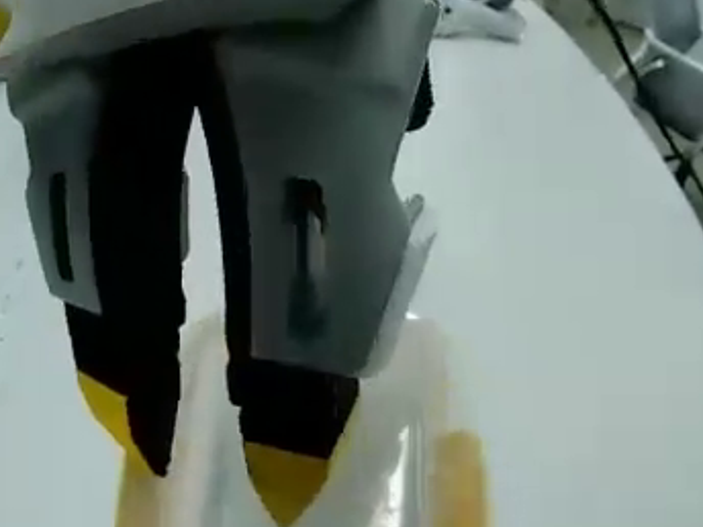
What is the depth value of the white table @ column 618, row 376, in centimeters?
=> Somewhere near 21.8 cm.
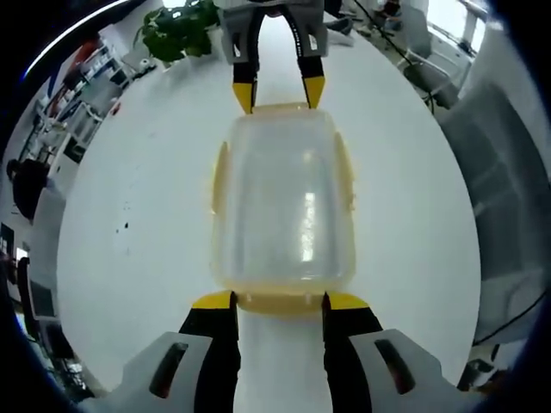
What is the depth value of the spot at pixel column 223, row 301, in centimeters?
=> Somewhere near 8.9 cm.
